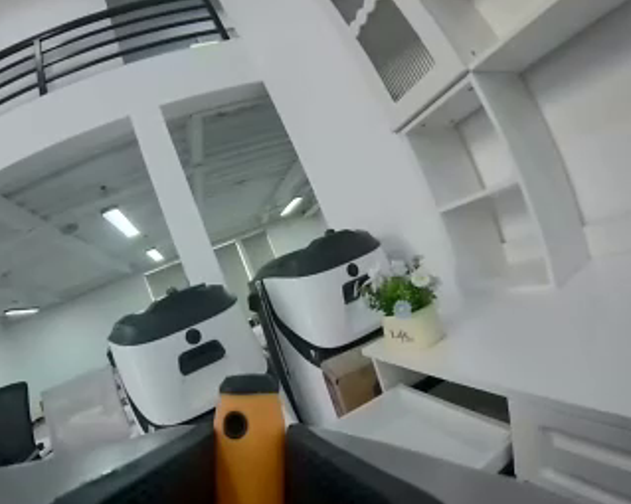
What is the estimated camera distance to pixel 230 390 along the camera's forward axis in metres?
0.093

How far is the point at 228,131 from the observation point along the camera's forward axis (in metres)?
2.959

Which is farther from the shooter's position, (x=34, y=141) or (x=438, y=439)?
(x=34, y=141)

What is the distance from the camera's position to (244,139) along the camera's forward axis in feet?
10.778

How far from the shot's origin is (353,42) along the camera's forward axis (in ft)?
2.765

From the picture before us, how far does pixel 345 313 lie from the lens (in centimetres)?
111.6

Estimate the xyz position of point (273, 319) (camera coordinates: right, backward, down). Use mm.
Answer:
(-177, -1277, 294)

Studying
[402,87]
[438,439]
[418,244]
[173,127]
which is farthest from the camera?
[173,127]

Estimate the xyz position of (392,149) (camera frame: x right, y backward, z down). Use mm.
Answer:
(320, -1225, -419)

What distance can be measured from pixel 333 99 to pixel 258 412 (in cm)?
158.2

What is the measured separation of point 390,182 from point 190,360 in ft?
3.520

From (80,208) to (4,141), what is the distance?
1509mm

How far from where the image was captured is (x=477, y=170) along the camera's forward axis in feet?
3.079

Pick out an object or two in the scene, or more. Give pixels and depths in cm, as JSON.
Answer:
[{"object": "drawer", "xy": [436, 425], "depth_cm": 59.6}]

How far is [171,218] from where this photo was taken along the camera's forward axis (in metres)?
1.690

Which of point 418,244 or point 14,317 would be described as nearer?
point 418,244

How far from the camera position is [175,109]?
1886 millimetres

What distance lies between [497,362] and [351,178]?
50.01 inches
